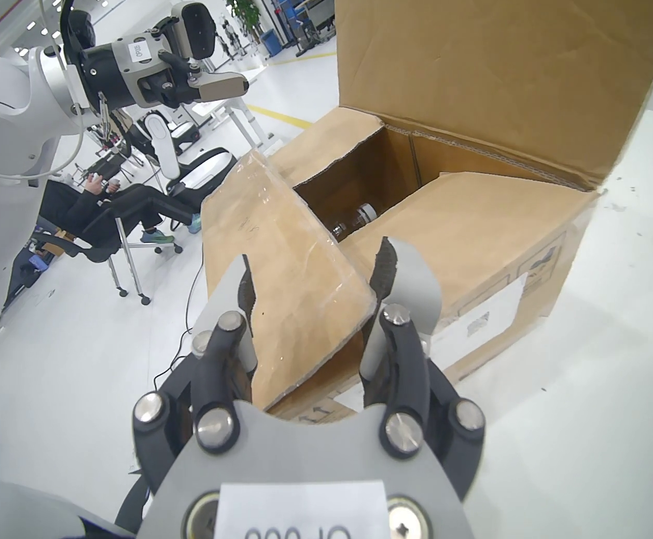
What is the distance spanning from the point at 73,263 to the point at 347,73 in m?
4.641

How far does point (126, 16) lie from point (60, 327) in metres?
5.724

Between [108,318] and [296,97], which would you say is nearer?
[108,318]

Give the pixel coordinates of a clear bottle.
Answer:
(356, 218)

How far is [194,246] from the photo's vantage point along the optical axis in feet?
6.388

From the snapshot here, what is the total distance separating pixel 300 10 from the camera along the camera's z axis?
3.963 metres

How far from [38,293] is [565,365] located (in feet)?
17.757

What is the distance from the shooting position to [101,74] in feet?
0.658

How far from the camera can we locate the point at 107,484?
107.0 cm

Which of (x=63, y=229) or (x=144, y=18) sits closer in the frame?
(x=63, y=229)

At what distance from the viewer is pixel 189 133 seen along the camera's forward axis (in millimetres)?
4024

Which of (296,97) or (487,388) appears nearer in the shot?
(487,388)

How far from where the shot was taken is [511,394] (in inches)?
8.40

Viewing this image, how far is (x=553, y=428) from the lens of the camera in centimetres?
19.0

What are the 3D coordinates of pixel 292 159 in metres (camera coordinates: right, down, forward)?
(-0.042, -0.129, 0.285)

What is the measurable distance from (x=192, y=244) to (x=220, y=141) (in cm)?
220.4

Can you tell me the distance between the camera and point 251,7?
415.2 cm

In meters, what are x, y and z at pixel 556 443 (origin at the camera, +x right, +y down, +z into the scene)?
(0.178, 0.134, 0.184)
